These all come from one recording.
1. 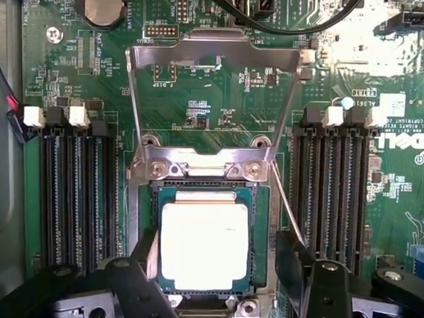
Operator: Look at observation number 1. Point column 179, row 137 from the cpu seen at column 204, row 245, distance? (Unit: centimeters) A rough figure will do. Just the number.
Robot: 5
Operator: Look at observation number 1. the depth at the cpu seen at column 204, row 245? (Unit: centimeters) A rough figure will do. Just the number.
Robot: 16
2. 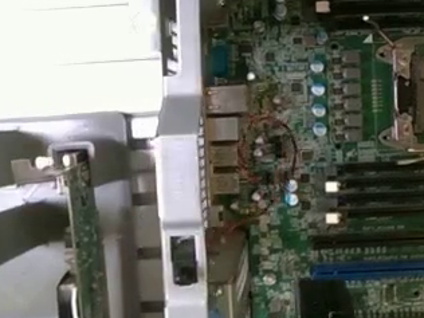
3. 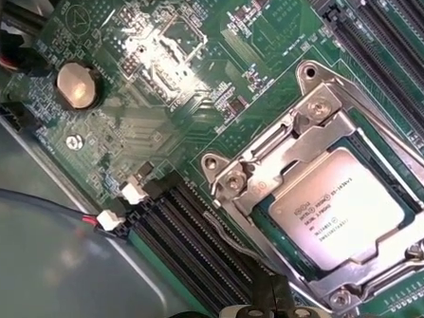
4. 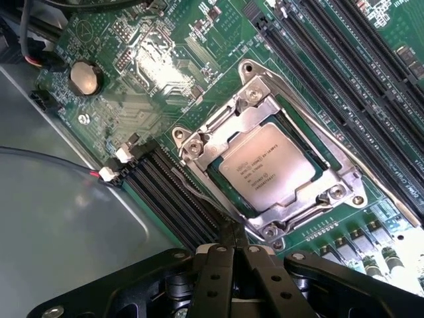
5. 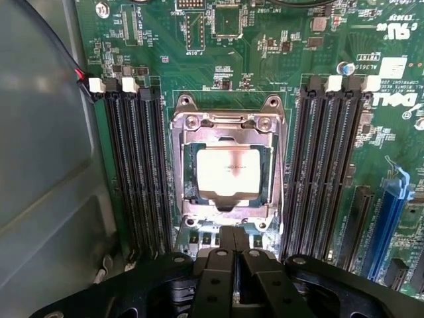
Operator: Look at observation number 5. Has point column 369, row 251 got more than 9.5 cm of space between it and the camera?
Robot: Yes.
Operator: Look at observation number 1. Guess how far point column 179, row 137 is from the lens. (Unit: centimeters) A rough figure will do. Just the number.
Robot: 16
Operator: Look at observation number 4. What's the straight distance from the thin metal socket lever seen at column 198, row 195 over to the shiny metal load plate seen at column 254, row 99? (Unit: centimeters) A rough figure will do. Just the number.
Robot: 7
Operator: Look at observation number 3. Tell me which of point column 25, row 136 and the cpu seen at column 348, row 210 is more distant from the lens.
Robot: point column 25, row 136
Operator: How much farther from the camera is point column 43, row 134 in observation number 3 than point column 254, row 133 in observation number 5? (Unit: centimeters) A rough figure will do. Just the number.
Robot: 3
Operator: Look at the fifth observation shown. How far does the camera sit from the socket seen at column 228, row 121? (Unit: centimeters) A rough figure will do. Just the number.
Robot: 17
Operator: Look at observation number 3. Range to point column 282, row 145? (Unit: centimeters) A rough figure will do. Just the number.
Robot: 15
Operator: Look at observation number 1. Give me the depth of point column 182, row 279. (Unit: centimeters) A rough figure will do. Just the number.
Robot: 16
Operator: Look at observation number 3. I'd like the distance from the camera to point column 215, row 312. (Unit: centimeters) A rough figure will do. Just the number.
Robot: 18
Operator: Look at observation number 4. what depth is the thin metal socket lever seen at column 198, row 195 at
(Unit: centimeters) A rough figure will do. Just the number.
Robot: 17
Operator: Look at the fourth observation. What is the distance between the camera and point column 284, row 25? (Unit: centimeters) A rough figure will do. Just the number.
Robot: 12
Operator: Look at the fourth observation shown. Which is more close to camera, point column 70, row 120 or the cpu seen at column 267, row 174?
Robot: cpu seen at column 267, row 174
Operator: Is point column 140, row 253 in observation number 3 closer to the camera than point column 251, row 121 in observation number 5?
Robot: No.
